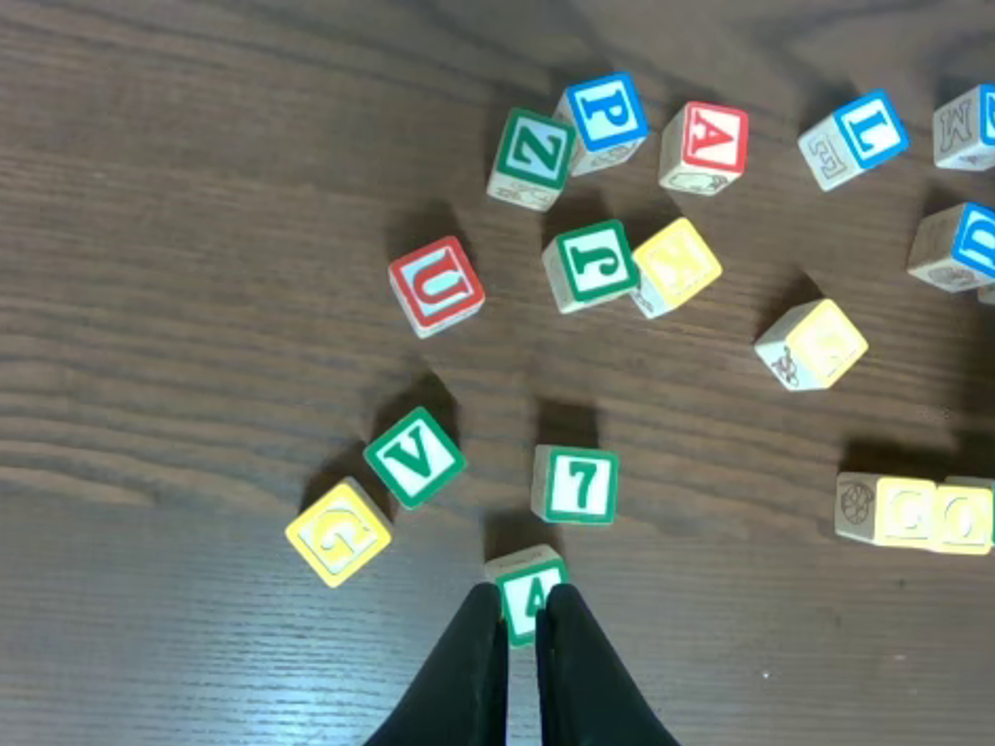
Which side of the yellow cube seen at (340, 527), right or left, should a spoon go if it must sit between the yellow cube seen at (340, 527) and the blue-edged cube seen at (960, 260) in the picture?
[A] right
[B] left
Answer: [A] right
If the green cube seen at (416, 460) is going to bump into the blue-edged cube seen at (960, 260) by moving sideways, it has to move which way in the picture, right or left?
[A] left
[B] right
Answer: [B] right
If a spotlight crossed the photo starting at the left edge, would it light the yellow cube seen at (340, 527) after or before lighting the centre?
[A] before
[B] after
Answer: [A] before
